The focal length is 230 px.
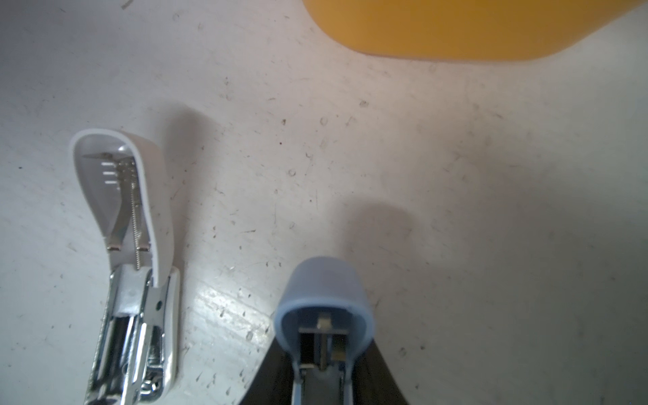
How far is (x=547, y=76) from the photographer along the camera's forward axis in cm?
11.2

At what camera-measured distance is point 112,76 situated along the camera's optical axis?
119 millimetres

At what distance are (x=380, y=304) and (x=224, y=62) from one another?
137 mm

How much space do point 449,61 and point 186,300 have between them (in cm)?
17.0

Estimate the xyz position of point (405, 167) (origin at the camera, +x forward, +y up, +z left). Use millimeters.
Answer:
(111, 14, -40)

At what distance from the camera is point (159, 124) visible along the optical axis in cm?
11.6

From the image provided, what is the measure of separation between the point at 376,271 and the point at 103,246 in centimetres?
13.6

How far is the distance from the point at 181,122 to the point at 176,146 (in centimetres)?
1.2

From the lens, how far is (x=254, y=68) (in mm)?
117

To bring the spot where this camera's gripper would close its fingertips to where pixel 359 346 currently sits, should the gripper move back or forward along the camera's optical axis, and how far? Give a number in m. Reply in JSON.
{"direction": "back", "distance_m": 0.027}

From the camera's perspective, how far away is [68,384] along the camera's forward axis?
0.360 ft

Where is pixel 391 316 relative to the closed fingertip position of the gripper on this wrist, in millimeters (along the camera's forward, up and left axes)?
(12, -1, -33)

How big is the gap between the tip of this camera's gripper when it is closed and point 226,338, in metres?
0.049

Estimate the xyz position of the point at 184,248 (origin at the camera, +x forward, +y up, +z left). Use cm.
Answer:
(11.2, -2.3, 6.8)

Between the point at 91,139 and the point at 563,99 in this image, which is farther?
the point at 563,99

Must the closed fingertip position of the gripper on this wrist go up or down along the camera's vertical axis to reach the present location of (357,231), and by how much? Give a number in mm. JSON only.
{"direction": "up", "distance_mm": 36}

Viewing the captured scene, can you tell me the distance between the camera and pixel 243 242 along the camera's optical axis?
0.364 ft

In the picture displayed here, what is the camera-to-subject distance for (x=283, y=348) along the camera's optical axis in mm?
71

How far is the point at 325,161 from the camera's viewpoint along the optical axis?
0.112 metres

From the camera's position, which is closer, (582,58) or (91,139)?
(91,139)

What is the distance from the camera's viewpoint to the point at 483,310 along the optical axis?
0.346ft

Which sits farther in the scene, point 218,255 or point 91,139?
point 218,255

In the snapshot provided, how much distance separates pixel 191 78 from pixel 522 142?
169 millimetres

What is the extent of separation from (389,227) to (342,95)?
6.6 centimetres

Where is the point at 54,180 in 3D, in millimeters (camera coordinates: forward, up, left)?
(116, 9, 138)
